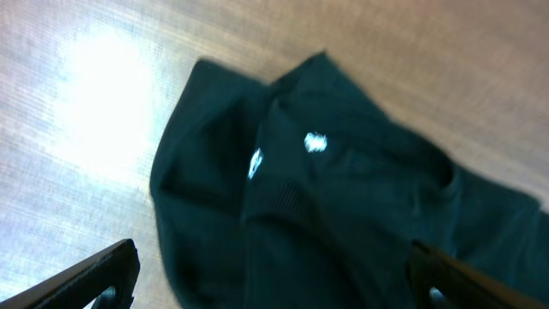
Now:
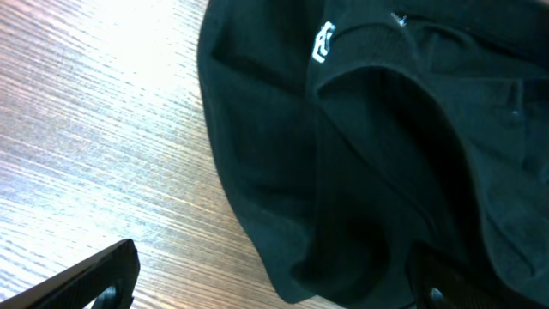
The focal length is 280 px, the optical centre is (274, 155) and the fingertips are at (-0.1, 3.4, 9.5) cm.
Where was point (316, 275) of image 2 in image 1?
out of view
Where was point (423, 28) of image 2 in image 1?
[341, 143]
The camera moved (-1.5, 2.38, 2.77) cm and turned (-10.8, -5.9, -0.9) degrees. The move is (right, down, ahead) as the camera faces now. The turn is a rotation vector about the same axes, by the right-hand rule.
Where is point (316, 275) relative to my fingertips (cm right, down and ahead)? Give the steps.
Same point in image 1: out of view, so can't triangulate
Depth by eye ≈ 16.8 cm
Right of the camera = (x - centre x) × depth / focal length = (316 - 274) × 16.8 / 280 = 2.5 cm
Down from the camera = (y - centre y) × depth / focal length = (275 - 155) × 16.8 / 280 = 7.2 cm
Offset = (right, down, depth) - fingertips = (2.5, 7.2, 16.8) - (-0.1, 3.4, 9.5) = (2.6, 3.8, 7.3) cm
Between the fingers? no
